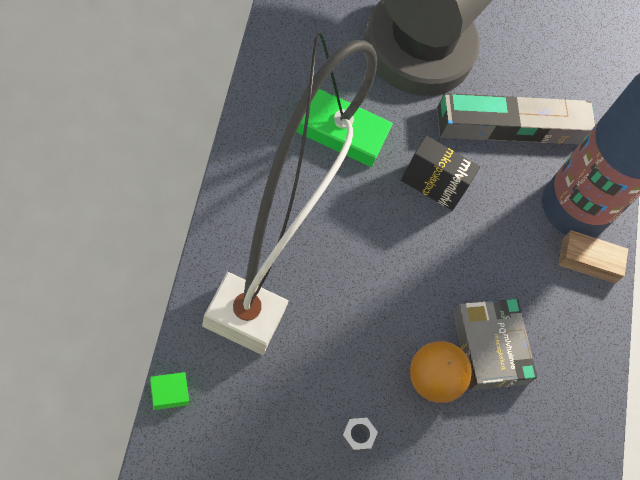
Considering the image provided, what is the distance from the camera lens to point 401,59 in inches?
47.27

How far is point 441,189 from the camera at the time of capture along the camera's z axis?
114.1cm

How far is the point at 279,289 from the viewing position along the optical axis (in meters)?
1.090

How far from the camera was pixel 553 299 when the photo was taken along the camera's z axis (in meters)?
1.141

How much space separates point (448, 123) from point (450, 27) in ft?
0.411

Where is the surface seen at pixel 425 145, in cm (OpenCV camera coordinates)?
(11.9, -10.7, 111.7)

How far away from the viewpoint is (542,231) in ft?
3.858

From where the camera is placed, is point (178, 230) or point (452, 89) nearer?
point (452, 89)

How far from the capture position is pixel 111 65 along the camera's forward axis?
209.2cm

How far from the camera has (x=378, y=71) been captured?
1.219 meters

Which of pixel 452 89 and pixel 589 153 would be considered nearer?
pixel 589 153

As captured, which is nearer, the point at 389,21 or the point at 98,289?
the point at 389,21

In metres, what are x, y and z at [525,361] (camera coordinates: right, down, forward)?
(0.223, 0.132, 1.073)

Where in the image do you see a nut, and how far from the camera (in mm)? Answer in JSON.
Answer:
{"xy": [363, 426], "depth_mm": 1031}

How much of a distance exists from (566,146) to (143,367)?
948mm

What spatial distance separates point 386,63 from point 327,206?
19.7cm

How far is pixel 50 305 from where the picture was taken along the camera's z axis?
1.858 m

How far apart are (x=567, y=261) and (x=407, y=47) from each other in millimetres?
319
